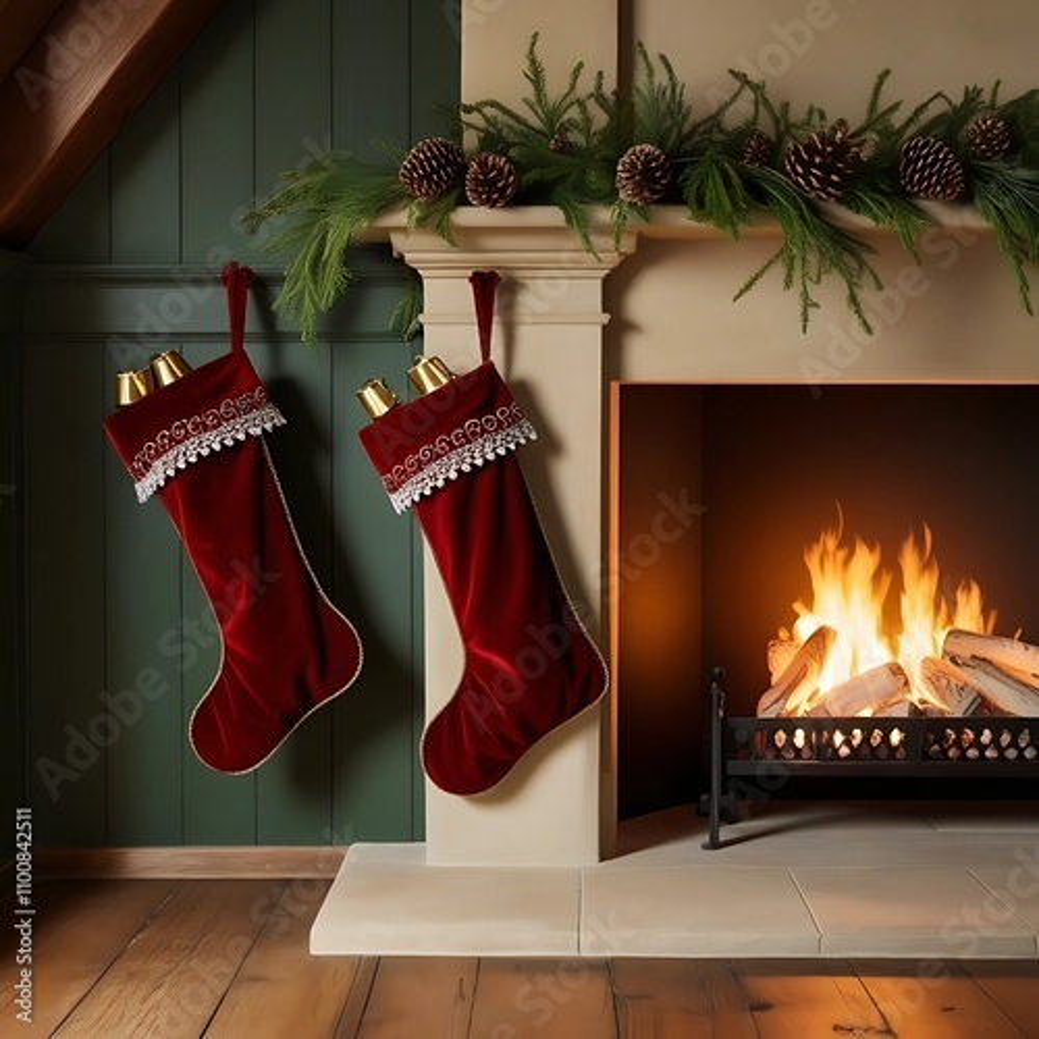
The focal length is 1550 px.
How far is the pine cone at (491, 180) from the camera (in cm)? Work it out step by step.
Opposite edges: (490, 151), (490, 208)
Physical size ≈ 9.2 cm
Apparent size = 208 − 151 = 57 px
Distance = focal length × physical size / apparent size = 1550 × 9.2 / 57 = 250.2 cm
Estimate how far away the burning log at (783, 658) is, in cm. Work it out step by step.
Opposite edges: (798, 643), (771, 683)
Physical size ≈ 9.4 cm
Apparent size = √((798 − 771)² + (683 − 643)²) = 48 px
Distance = focal length × physical size / apparent size = 1550 × 9.4 / 48 = 303.5 cm
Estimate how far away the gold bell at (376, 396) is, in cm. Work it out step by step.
Opposite edges: (366, 380), (388, 412)
Physical size ≈ 6.6 cm
Apparent size = √((388 − 366)² + (412 − 380)²) = 39 px
Distance = focal length × physical size / apparent size = 1550 × 6.6 / 39 = 262.3 cm
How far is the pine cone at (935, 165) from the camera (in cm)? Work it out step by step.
Opposite edges: (898, 170), (964, 171)
Physical size ≈ 10.8 cm
Apparent size = √((964 − 898)² + (171 − 170)²) = 66 px
Distance = focal length × physical size / apparent size = 1550 × 10.8 / 66 = 253.6 cm
